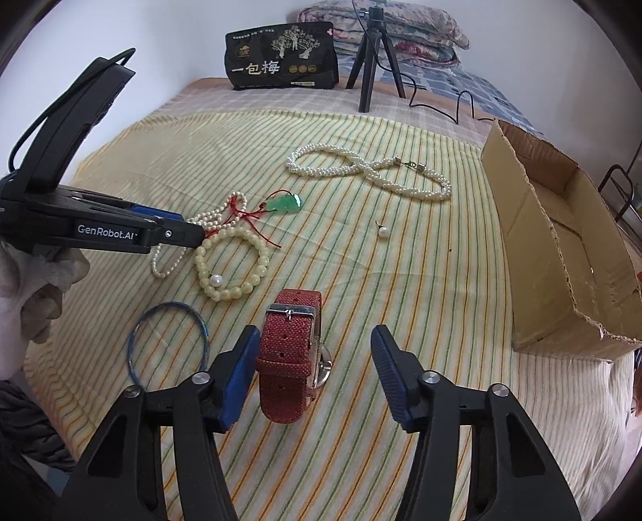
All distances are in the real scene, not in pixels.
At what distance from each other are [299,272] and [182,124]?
35.9 centimetres

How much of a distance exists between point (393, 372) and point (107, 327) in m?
0.206

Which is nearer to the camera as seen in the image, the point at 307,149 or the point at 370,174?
the point at 370,174

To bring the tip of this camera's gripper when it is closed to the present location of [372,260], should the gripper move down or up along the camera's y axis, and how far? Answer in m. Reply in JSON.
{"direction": "up", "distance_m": 0.041}

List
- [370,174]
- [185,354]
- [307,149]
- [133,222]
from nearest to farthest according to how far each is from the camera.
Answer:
[133,222], [185,354], [370,174], [307,149]

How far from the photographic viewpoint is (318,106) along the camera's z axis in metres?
0.331

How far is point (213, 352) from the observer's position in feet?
0.445

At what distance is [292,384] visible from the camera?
0.084 metres

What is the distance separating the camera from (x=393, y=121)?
277mm

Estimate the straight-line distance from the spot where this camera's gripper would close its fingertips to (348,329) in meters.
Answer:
0.022

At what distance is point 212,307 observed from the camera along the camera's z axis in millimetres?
152

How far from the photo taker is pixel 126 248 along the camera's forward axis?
0.325 feet

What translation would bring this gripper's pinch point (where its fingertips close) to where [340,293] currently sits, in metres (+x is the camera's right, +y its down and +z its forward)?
(0.014, -0.020, 0.025)

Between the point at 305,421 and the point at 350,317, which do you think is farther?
the point at 350,317

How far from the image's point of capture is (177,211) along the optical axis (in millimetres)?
204

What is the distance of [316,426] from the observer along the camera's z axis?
112mm

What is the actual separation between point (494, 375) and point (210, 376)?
0.161 metres

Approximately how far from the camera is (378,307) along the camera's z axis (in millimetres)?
148

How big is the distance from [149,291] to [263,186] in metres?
0.134

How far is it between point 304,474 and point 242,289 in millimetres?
119

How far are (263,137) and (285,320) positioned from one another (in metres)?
0.255

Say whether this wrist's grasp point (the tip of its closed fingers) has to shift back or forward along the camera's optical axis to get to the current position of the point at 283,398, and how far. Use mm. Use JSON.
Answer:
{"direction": "back", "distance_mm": 44}

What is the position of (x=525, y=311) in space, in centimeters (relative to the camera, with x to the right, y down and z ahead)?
(14.1, 3.1, 12.0)

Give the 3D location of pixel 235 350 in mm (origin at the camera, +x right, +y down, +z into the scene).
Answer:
(-31, 33, 88)

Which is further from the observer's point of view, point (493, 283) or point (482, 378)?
point (493, 283)

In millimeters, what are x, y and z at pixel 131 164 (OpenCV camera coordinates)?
(-275, -152, 268)

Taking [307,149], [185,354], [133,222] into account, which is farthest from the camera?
[307,149]
